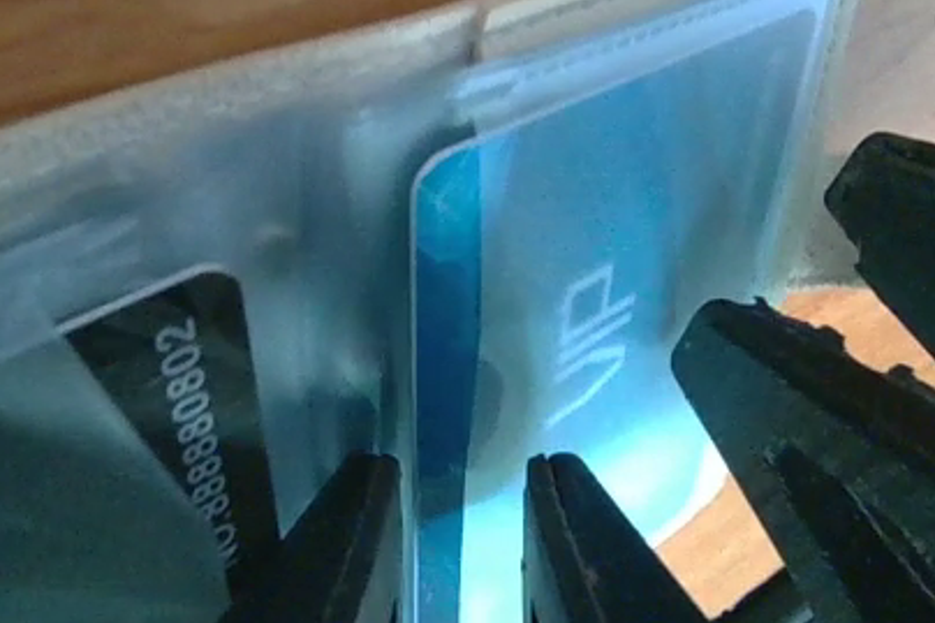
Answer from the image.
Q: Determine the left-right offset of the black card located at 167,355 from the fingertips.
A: Maybe 1.9 centimeters to the left.
